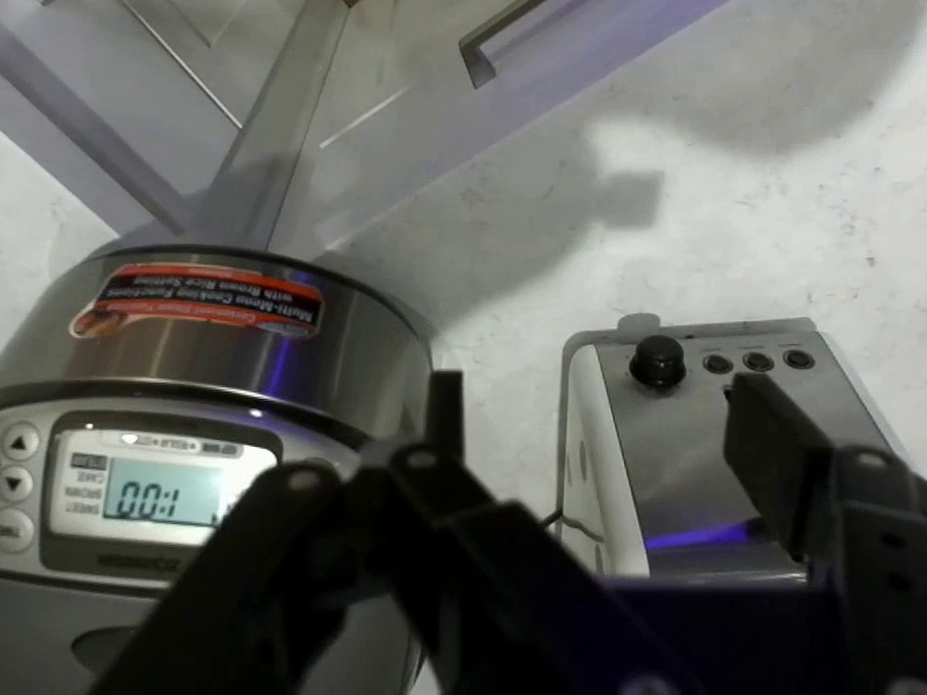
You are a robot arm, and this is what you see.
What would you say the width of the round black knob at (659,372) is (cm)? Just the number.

2.8

